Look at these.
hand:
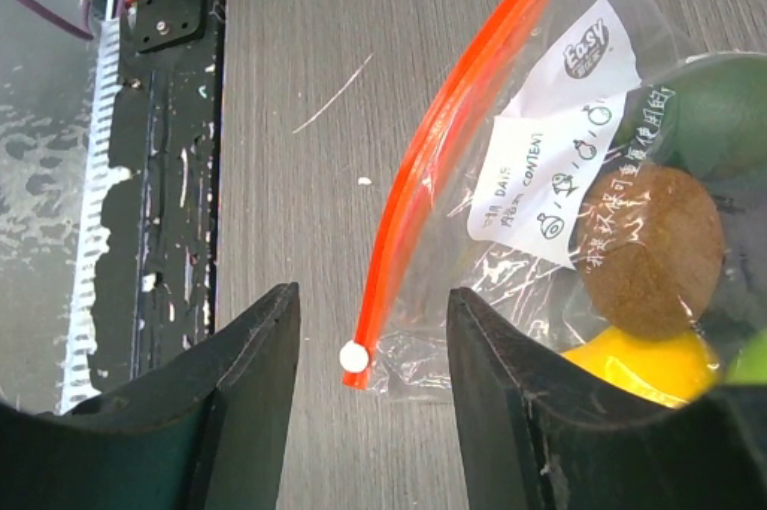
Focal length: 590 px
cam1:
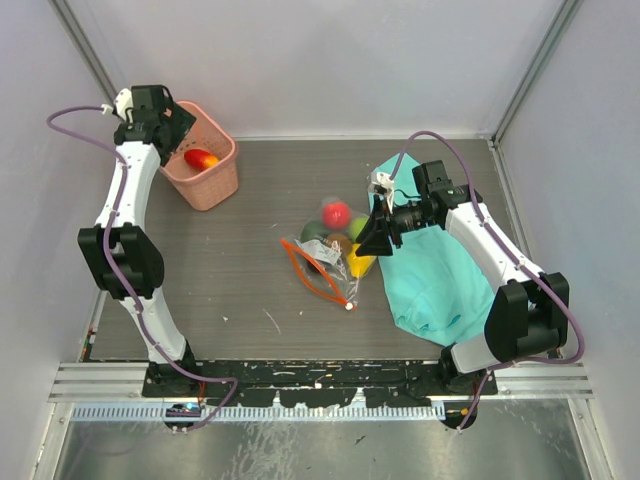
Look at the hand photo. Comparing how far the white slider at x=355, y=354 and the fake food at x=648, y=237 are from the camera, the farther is the white slider.
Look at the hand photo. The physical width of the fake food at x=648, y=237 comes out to 5.3 centimetres.
